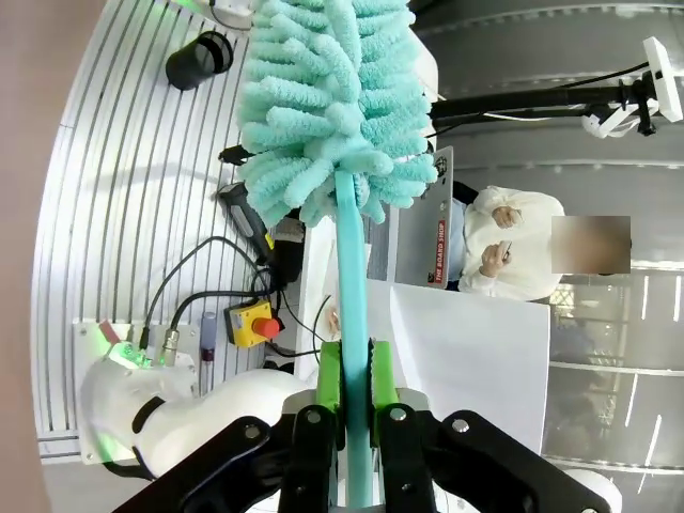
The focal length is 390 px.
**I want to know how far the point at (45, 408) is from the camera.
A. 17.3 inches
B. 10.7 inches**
A

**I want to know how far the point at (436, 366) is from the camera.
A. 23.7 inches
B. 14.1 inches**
A

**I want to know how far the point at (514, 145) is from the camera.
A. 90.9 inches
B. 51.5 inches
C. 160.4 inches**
A

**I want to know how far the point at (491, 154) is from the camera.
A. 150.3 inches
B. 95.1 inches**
B

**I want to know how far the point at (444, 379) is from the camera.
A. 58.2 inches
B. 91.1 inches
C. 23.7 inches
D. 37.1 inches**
C

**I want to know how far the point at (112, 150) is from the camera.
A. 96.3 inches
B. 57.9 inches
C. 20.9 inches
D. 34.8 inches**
C

